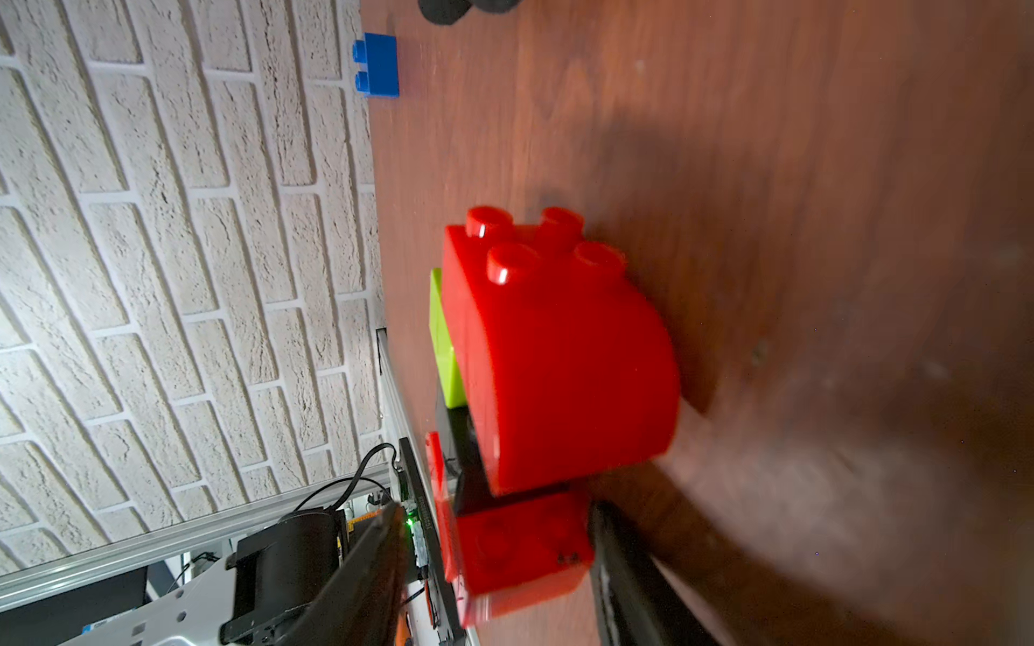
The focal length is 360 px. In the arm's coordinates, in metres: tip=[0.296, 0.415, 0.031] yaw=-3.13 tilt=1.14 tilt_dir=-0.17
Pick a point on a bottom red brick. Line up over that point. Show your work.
Bottom red brick: pixel (514, 549)
Going straight down, the gripper lands at: (570, 496)
Error right in the picture ≈ 0.012 m, after correcting for the viewing angle (in raw pixels, the point is left of the landing spot)
Error up in the picture ≈ 0.005 m, after correcting for the viewing angle (in raw pixels, the point is below the landing spot)
Picture right, in the arm's axes = (cos(yaw), sin(yaw)) = (cos(-3.13), sin(-3.13)) = (-1.000, -0.012)
Picture up, in the arm's axes = (-sin(yaw), cos(yaw)) = (0.012, -1.000)
Move = error right * picture right + error up * picture up = 0.012 * (-1.000, -0.012) + 0.005 * (0.012, -1.000) = (-0.012, -0.005) m
Goal = tip + move = (0.296, 0.415) + (-0.012, -0.005) = (0.284, 0.410) m
Distance to move = sqrt((-0.012)^2 + (-0.005)^2) = 0.013 m
Lined up before moving (within 0.02 m)? 0.013 < 0.02, so yes
